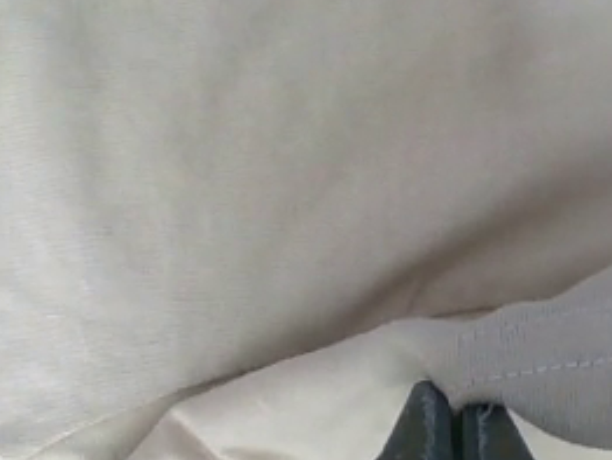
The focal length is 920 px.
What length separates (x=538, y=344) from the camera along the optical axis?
144mm

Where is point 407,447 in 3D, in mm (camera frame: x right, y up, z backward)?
(13, -27, -111)

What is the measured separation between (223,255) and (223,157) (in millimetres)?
21

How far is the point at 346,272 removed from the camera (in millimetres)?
207

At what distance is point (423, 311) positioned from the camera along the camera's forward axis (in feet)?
0.69

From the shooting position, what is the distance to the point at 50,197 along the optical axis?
0.677 ft

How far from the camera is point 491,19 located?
19.6 cm

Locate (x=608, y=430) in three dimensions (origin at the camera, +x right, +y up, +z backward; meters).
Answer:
(0.048, -0.032, -0.139)

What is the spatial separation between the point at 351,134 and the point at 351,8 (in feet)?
0.09

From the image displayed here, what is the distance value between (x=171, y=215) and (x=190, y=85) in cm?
2.8

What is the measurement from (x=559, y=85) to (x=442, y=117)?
0.03 m

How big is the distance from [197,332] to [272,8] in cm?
7.2

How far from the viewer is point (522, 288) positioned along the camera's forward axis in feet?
0.68

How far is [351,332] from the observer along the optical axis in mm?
210

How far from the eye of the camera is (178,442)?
207 mm

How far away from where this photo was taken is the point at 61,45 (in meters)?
0.20

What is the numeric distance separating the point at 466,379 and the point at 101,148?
10.0cm

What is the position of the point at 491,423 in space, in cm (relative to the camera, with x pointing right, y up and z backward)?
(2.5, -2.6, -11.9)
